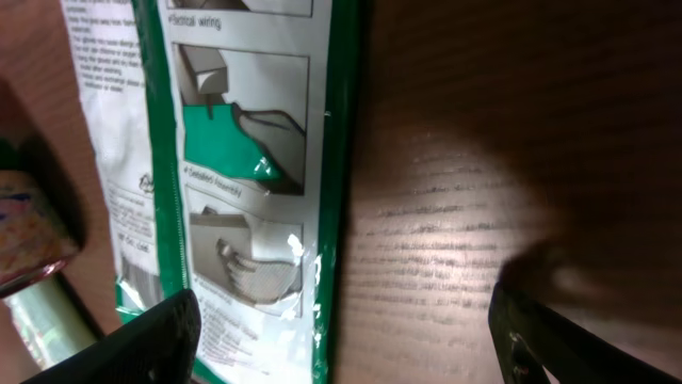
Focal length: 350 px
Measured only along the gripper's pointing direction, how far away from the fingertips is the barcode at (145, 282)?
1. 23.6 cm
2. 5.9 cm
3. 11.8 cm

2

Which way to the barcode at (145, 282) from the tool tip, left or right?
1. right
2. left

2

